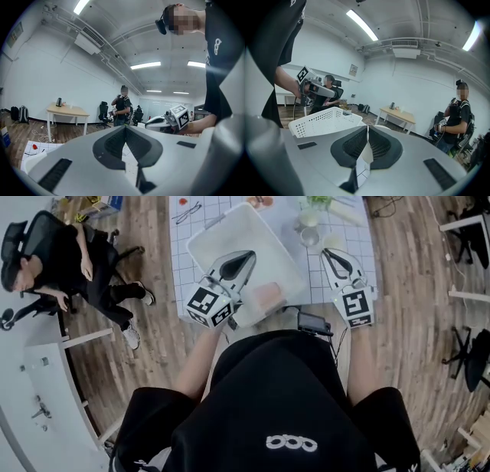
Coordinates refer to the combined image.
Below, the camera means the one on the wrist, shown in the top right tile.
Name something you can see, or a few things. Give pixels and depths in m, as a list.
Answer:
- basket (322, 120): 0.318 m

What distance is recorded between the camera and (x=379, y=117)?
2596 mm

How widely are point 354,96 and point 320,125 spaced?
317.2 cm

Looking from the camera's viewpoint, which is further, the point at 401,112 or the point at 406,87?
the point at 406,87

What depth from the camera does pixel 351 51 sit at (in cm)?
233.3

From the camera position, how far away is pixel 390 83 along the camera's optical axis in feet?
7.774

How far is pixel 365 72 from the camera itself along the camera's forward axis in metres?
3.176

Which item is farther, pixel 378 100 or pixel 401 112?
pixel 378 100

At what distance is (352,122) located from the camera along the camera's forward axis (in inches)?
16.37

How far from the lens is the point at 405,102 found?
2.007 m

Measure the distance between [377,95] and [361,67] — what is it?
6.000 ft

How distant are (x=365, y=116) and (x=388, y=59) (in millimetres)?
2857

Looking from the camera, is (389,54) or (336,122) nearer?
(336,122)

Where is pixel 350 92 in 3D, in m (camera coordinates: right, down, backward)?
(-0.949, -0.311, -3.126)

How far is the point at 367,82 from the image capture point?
308.1cm

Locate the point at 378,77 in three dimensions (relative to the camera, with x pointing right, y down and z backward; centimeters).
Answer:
(50.9, -96.7, -272.4)

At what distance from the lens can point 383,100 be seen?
8.322 ft

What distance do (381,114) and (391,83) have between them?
4.769 feet
